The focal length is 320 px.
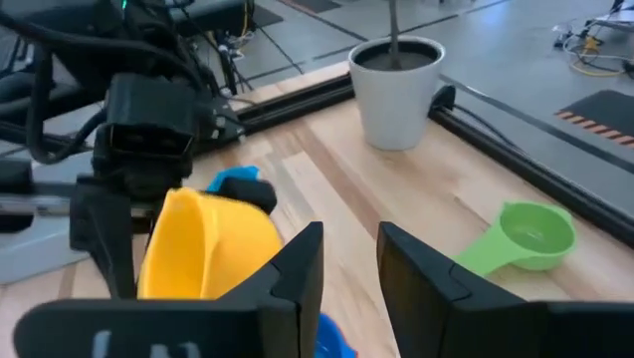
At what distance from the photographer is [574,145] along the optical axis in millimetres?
1812

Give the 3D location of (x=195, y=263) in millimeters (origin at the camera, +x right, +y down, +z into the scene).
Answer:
(-61, 43, 162)

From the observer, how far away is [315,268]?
7.8 cm

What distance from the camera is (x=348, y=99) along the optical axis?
0.66m

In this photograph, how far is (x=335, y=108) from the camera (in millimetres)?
643

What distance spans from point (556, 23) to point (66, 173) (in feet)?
13.62

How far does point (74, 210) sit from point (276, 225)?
10.32 inches

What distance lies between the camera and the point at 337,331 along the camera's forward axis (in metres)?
0.27

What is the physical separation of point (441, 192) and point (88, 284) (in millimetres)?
466

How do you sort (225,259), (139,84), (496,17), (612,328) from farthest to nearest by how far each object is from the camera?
(496,17)
(139,84)
(225,259)
(612,328)

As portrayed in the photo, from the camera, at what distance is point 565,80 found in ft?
7.74

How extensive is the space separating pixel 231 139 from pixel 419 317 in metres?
0.55

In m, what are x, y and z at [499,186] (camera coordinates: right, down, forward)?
(0.247, 0.011, 0.431)

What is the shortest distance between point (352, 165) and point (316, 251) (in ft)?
1.41

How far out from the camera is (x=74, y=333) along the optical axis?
0.03 m

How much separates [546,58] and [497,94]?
793mm

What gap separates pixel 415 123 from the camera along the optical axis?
0.48 metres

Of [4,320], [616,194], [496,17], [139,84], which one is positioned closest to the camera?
[139,84]

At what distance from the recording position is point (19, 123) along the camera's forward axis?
2.216 ft

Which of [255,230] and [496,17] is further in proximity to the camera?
[496,17]

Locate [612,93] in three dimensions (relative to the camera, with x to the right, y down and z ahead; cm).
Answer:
(202.4, -58.6, 216.1)

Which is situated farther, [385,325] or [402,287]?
[385,325]

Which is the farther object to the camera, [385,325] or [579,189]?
[579,189]
